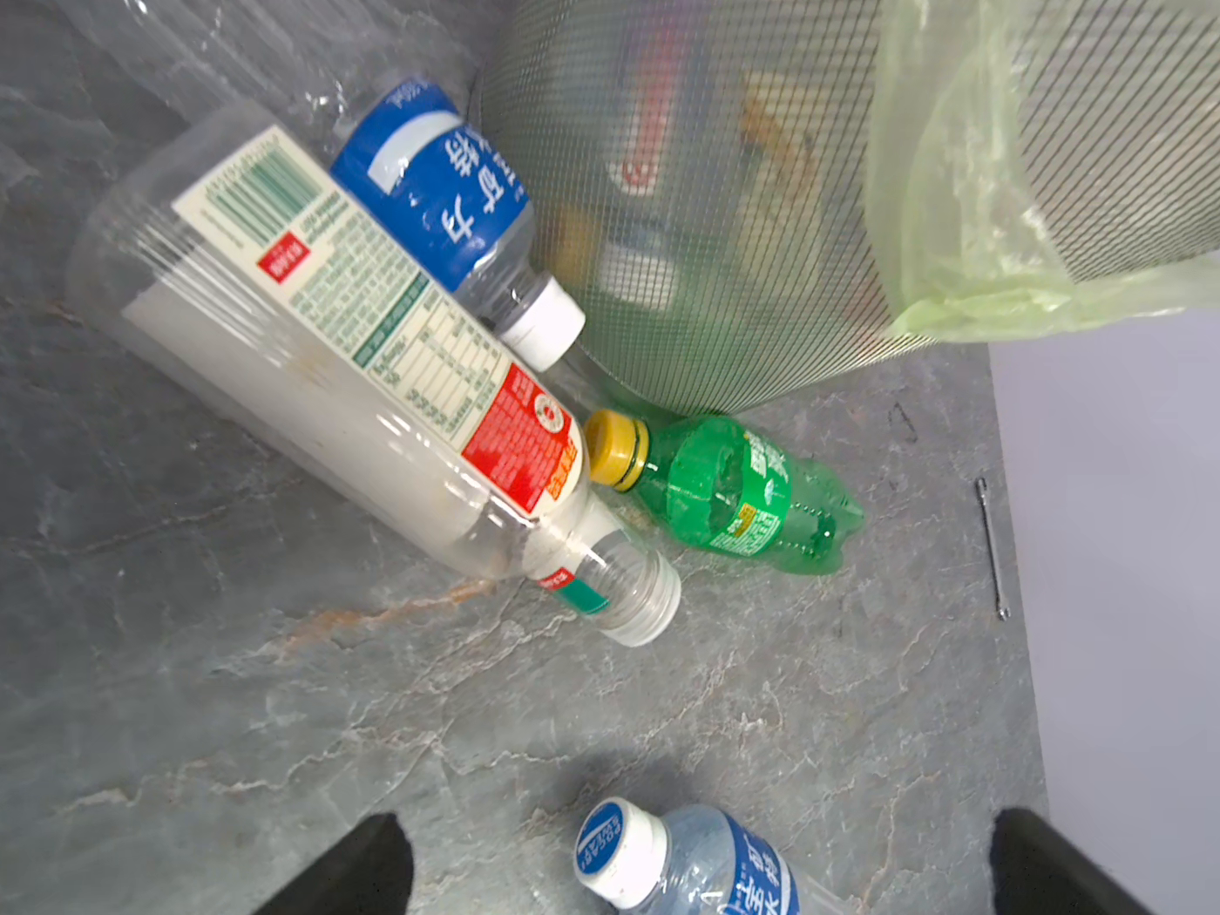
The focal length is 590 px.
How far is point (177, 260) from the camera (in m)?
0.133
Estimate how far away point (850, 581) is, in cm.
41.5
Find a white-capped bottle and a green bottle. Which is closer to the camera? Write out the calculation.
White-capped bottle: pixel (237, 270), depth: about 13.8 cm
Green bottle: pixel (748, 503), depth: about 26.9 cm
Compare the depths: 13.8 < 26.9
Closer to the camera: white-capped bottle
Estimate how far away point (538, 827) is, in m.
0.237
